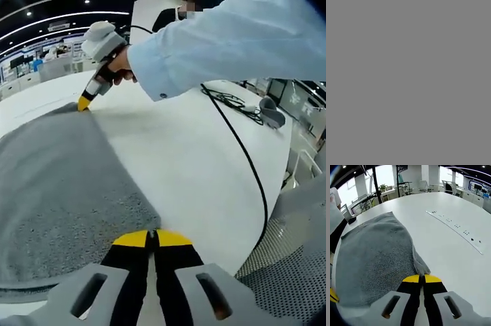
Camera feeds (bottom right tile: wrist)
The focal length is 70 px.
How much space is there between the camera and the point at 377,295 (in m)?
0.101

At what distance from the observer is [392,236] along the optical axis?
189 millimetres

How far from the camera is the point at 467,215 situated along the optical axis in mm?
248

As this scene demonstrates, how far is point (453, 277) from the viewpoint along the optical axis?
4.32 inches

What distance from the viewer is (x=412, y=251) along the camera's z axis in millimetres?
152

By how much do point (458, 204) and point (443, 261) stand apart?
0.450 metres

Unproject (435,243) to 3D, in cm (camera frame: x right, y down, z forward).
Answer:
(6.2, -0.5, 17.0)

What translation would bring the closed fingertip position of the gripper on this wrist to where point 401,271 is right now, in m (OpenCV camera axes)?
(-0.045, -0.004, 0.001)

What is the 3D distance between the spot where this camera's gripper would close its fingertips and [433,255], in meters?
0.045

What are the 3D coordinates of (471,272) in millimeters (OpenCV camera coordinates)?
(129, 61, 104)

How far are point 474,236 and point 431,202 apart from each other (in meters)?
0.326

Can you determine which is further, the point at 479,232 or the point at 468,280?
the point at 479,232

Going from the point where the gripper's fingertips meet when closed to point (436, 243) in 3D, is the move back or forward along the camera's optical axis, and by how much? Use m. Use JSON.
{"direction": "forward", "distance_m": 0.044}

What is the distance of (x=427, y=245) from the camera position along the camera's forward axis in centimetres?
16.9

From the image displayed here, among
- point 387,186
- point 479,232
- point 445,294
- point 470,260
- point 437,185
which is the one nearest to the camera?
point 445,294

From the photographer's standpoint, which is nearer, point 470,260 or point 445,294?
point 445,294

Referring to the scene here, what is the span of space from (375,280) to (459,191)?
3.080m

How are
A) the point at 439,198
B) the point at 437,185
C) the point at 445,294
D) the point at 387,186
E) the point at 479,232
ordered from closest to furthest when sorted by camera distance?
1. the point at 445,294
2. the point at 479,232
3. the point at 439,198
4. the point at 387,186
5. the point at 437,185

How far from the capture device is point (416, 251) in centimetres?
16.3

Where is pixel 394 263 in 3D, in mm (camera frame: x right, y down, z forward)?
(-34, 36, 139)

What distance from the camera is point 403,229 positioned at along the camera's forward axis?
203 millimetres

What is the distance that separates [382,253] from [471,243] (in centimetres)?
24.0

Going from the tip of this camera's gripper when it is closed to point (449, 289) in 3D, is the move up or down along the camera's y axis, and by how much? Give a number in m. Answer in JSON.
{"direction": "down", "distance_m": 0.030}

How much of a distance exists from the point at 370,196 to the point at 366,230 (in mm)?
510

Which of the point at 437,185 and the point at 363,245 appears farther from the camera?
the point at 437,185

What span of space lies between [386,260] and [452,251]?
0.151 metres

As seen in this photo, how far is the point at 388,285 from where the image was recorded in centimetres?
11.3
